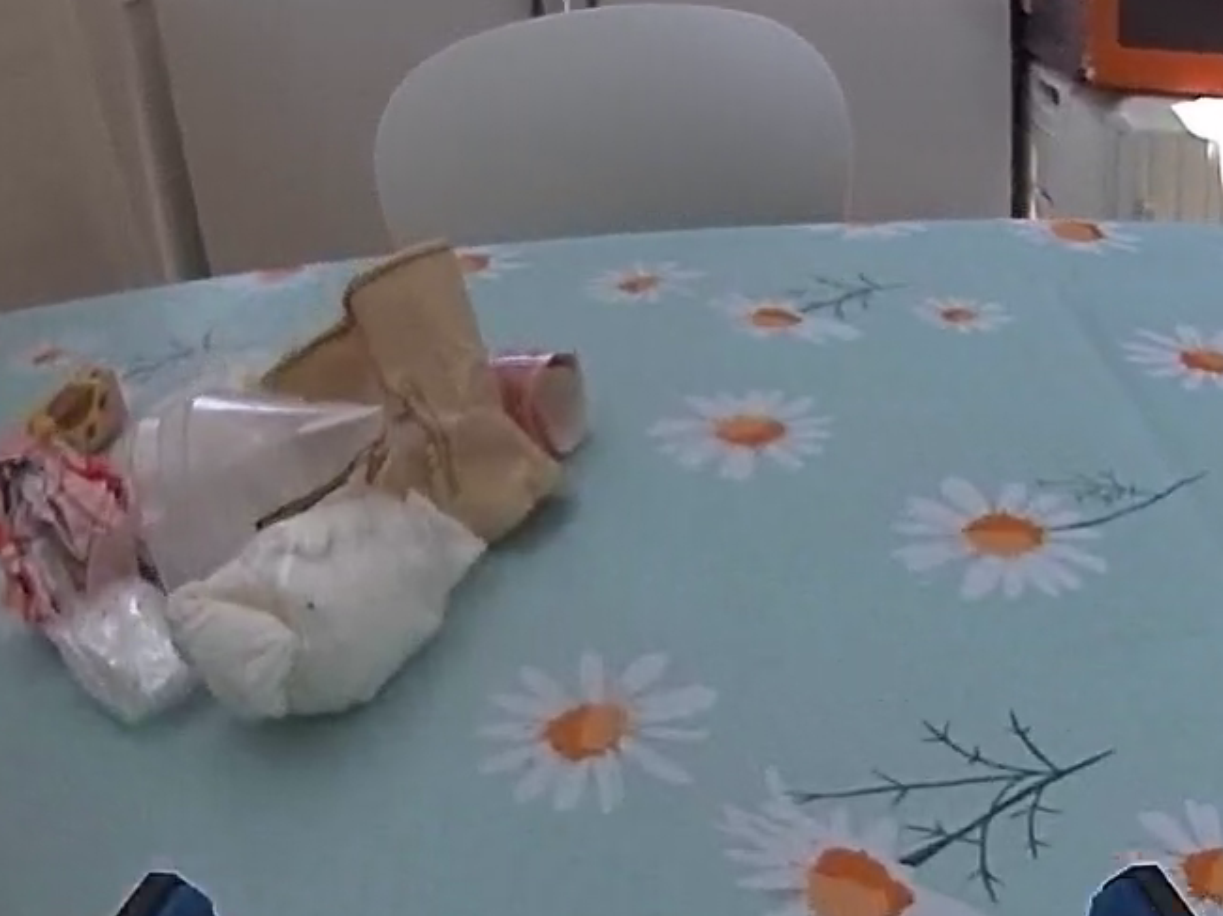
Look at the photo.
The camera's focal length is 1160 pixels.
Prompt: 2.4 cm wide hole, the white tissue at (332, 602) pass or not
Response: no

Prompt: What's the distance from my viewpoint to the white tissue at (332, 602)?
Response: 26 cm

